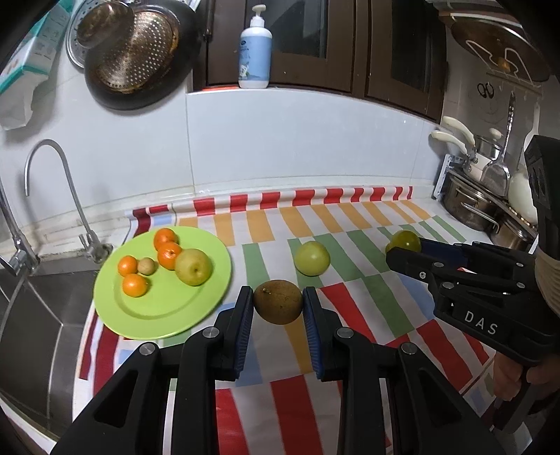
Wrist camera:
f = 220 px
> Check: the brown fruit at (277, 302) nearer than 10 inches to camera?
Yep
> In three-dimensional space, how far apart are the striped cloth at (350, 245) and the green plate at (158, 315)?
12.8 inches
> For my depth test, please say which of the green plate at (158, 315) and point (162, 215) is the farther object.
Point (162, 215)
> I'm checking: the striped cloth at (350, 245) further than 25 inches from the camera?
Nope
